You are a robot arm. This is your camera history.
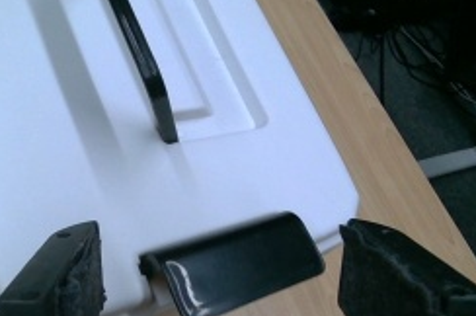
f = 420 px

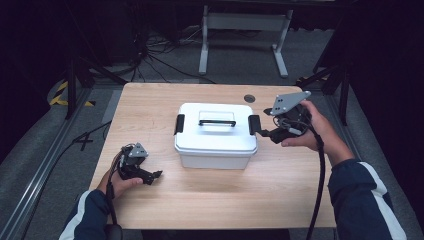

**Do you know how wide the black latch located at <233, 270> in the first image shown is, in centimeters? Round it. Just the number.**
3

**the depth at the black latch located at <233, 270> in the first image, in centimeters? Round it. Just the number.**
16

